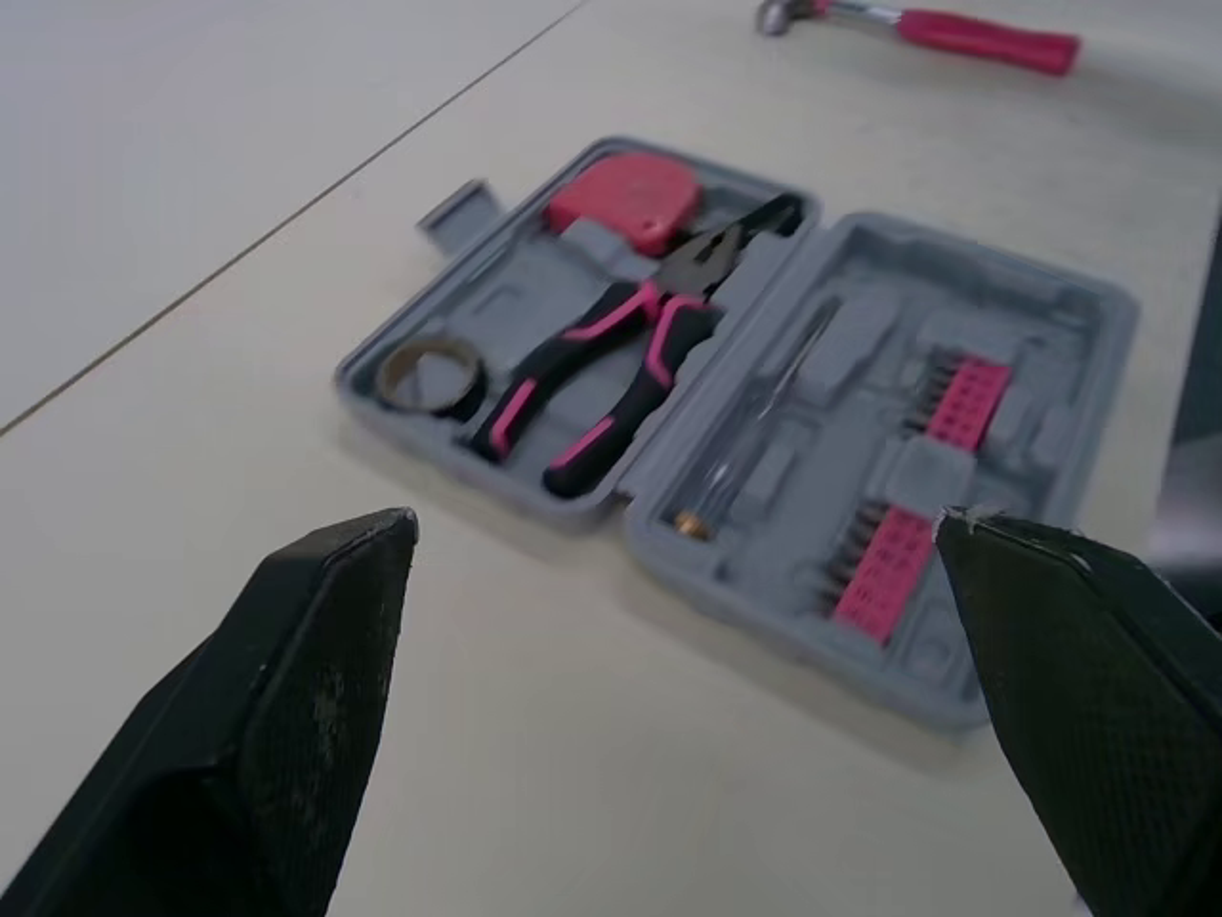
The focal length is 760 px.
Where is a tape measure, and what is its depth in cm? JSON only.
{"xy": [631, 197], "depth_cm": 33.3}
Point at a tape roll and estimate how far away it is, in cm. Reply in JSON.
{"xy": [436, 377], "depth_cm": 28.4}
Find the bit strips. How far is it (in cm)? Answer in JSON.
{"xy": [881, 564], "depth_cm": 22.2}
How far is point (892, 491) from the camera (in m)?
0.235
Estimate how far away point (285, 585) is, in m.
0.071
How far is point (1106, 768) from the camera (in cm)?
6.9
